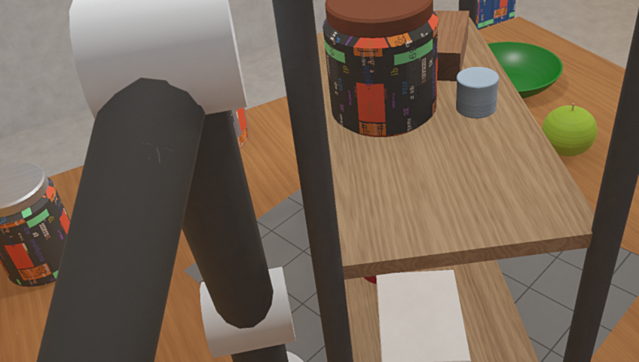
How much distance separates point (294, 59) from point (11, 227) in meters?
0.506

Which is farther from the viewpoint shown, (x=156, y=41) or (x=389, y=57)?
(x=389, y=57)

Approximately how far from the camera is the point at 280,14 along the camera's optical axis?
0.299 meters

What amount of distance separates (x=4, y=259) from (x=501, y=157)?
0.554 m

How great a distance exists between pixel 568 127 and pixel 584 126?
19 mm

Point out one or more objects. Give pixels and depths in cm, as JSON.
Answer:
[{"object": "cylinder", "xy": [477, 92], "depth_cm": 51.3}, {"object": "jar", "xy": [381, 64], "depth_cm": 47.4}, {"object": "block", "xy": [451, 43], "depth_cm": 57.5}]

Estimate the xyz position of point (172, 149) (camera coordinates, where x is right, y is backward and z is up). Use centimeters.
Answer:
(-6.2, -27.2, 1.3)

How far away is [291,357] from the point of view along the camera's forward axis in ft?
1.961

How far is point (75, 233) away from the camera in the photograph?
26.3 centimetres

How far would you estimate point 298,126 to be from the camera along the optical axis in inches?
13.26

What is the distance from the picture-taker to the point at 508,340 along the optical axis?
0.614m

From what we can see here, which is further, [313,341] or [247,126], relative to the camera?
[247,126]

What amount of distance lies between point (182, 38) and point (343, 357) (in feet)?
0.898

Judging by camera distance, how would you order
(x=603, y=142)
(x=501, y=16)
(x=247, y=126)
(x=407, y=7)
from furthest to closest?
(x=501, y=16) → (x=247, y=126) → (x=603, y=142) → (x=407, y=7)

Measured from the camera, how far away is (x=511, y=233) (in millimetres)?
422

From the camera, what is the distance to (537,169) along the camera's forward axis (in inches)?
18.51

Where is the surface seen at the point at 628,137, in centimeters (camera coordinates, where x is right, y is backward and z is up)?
(17.1, -35.9, 2.4)

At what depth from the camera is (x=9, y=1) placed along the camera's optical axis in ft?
8.447
